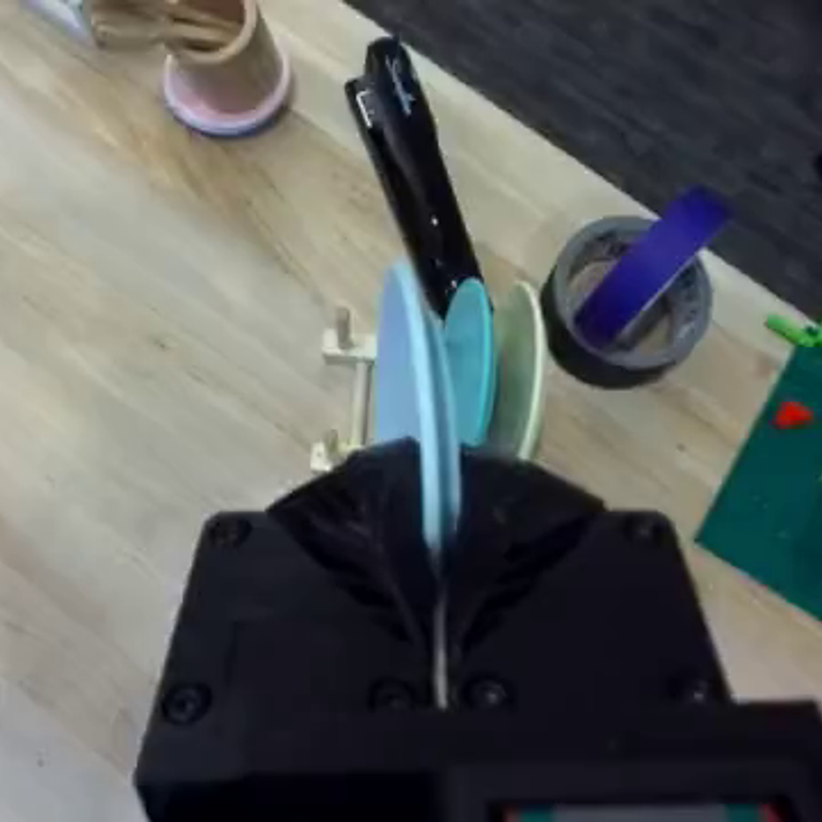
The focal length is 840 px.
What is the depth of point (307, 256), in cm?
52.0
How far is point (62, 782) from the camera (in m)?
0.43
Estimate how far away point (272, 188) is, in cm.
53.0
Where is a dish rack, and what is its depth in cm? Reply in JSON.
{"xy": [352, 361], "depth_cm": 49.4}
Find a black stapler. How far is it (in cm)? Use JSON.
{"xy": [409, 170], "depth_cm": 48.1}
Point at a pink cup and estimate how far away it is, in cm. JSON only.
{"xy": [227, 67], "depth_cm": 48.3}
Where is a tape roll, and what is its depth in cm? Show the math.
Pixel: (631, 288)
Endpoints: (582, 338), (713, 194)
Size in the image = √((713 - 582)² + (338 - 194)²) = 195 px
Real size ≈ 9.5 cm
Depth = focal length × real size / size in the image = 840 × 9.5 / 195 = 40.9 cm
